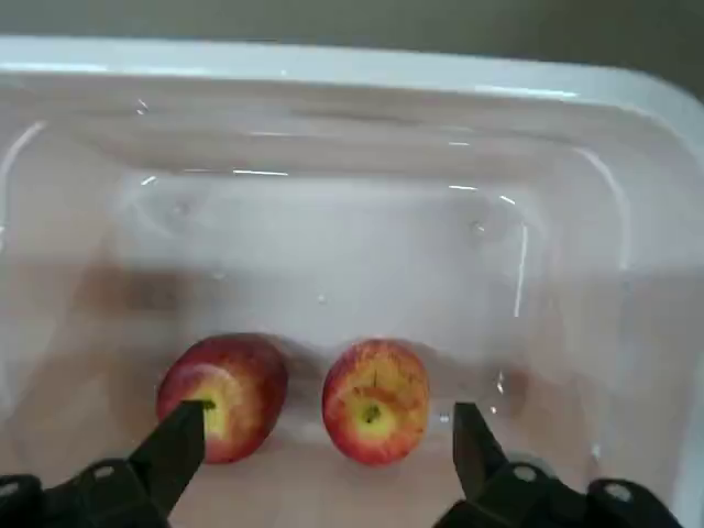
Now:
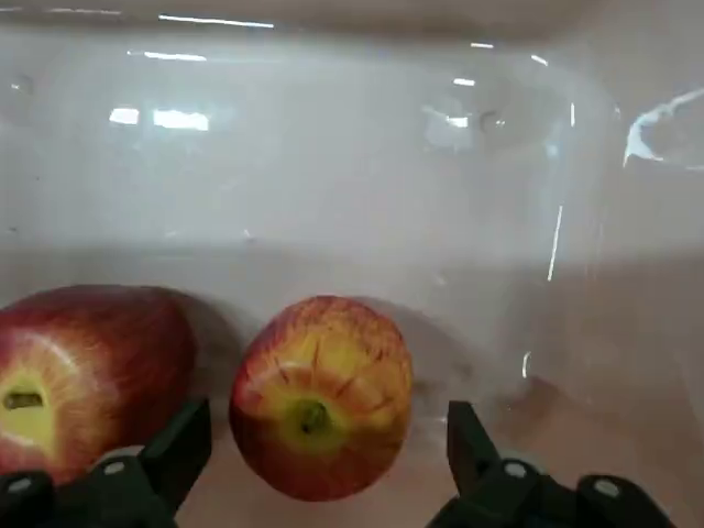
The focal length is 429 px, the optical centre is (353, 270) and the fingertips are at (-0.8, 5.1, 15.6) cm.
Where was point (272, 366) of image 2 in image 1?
[349, 385]
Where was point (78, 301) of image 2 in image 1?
[233, 347]
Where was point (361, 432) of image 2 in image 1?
[401, 423]
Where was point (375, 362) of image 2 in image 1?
[408, 382]
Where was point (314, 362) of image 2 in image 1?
[374, 382]
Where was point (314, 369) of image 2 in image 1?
[374, 386]
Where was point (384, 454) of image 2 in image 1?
[415, 436]
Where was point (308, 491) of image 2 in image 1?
[370, 459]
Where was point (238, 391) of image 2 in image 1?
[328, 399]
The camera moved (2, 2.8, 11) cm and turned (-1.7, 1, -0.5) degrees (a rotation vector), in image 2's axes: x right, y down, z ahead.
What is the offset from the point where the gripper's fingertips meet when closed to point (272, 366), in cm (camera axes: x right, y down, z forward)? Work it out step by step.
Same point in image 1: (349, 385)
Lens distortion: small
With the camera's turn undone = (349, 385) rotated by (1.7, -1, 0.5) degrees = (341, 371)
Shift in x = 341 - 272 = 69 px
Pixels from centre = 341 - 353 = -12 px
Depth = (focal length × move right - pixels from centre × move ahead) / shift = (429 × 2 - (-12) × 11) / 69 = (858 - (-132)) / 69 = 990 / 69 = 14.3 cm
Right of the camera = (x - centre x) × depth / focal length = (272 - 353) × 14.3 / 429 = -2.7 cm
Down from the camera = (y - centre y) × depth / focal length = (366 - 270) × 14.3 / 429 = 3.2 cm
Offset = (right, down, depth) - fingertips = (-2.7, 3.2, 14.3) - (-0.8, 5.1, 15.6) = (-1.9, -1.9, -1.3) cm
If I closed now, would that point be between the fingertips? no
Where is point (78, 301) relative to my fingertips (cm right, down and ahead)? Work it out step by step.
Same point in image 1: (233, 347)
Lens distortion: small
With the camera's turn undone = (233, 347) rotated by (1.7, -1, 0.5) degrees = (225, 333)
Shift in x = 225 - 78 = 147 px
Pixels from centre = 225 - 353 = -128 px
Depth = (focal length × move right - pixels from centre × move ahead) / shift = (429 × 2 - (-128) × 11) / 147 = (858 - (-1408)) / 147 = 2266 / 147 = 15.4 cm
Right of the camera ≈ -10.0 cm
Down from the camera ≈ 1.2 cm
Offset = (right, down, depth) - fingertips = (-10.0, 1.2, 15.4) - (-0.8, 5.1, 15.6) = (-9.2, -3.9, -0.2) cm
If I closed now, would that point be between the fingertips? no
